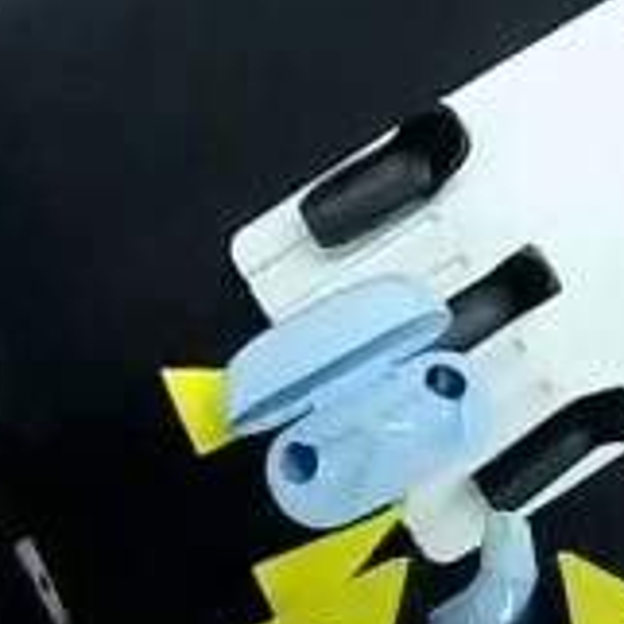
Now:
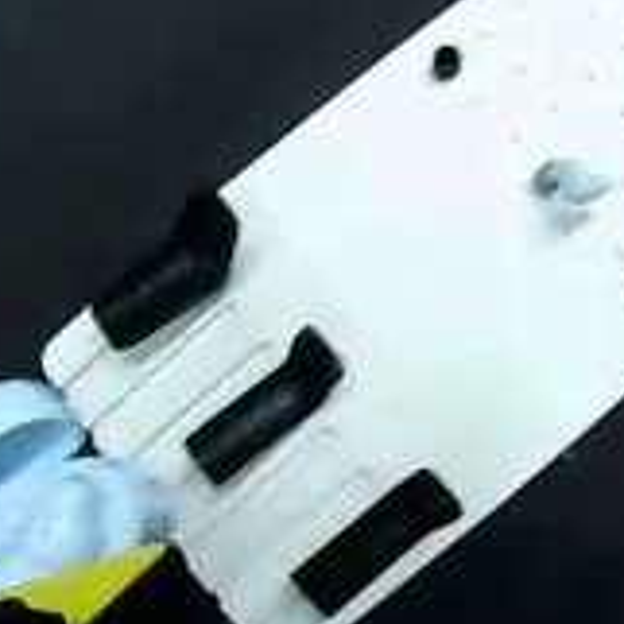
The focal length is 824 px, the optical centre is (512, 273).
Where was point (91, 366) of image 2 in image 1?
[281, 258]
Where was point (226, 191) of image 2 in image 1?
[435, 111]
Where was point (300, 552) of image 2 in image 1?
[480, 454]
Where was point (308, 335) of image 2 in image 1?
[528, 252]
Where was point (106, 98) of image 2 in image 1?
[312, 5]
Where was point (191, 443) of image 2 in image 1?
hidden
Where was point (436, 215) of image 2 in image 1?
out of view
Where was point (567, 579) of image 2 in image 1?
out of view
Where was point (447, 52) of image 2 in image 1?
out of view
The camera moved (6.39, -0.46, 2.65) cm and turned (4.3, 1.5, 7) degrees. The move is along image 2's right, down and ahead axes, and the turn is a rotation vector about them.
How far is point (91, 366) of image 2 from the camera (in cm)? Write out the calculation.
Same point in image 1: (281, 258)
Lens distortion: too large to triangulate
Depth ~ 28.6 cm
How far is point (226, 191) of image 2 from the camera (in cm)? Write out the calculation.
Same point in image 1: (435, 111)
Lens distortion: too large to triangulate
Depth ~ 30.1 cm
